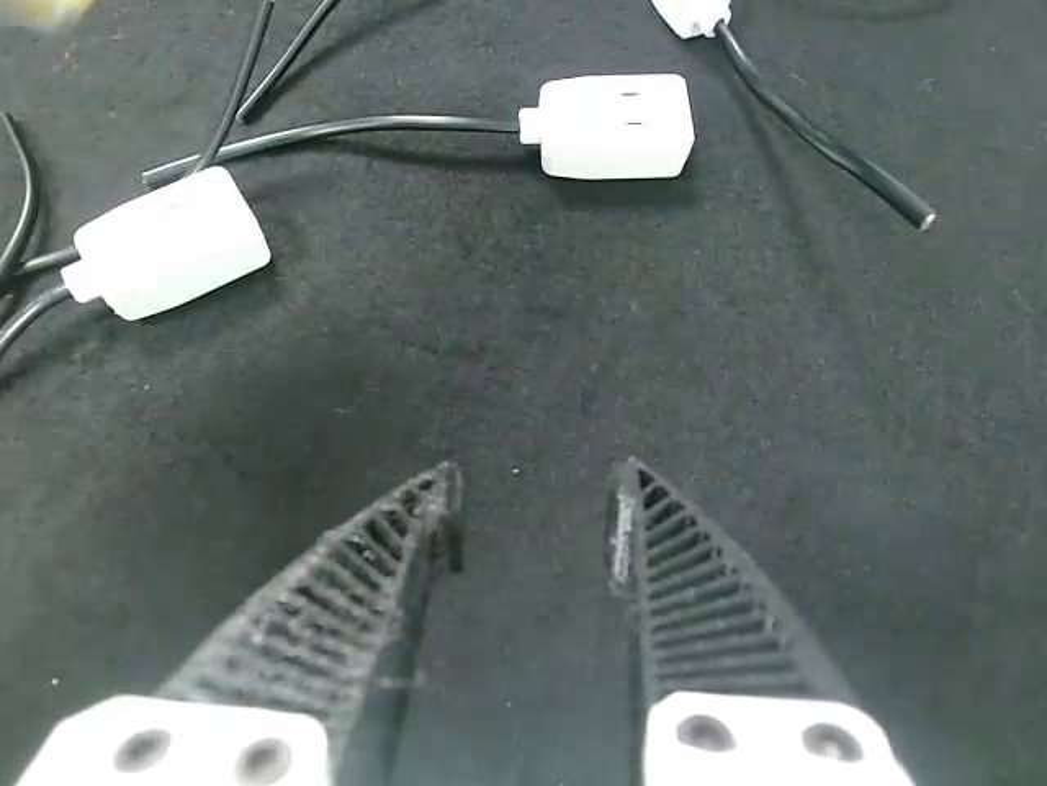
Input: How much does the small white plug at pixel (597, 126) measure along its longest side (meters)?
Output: roughly 0.055 meters
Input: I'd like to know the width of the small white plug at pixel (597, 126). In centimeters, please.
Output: roughly 3.3 centimeters
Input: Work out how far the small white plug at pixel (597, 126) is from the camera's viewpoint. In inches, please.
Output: roughly 9.4 inches
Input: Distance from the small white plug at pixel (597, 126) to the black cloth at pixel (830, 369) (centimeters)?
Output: roughly 10.6 centimeters
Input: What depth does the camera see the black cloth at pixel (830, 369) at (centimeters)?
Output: roughly 23.3 centimeters
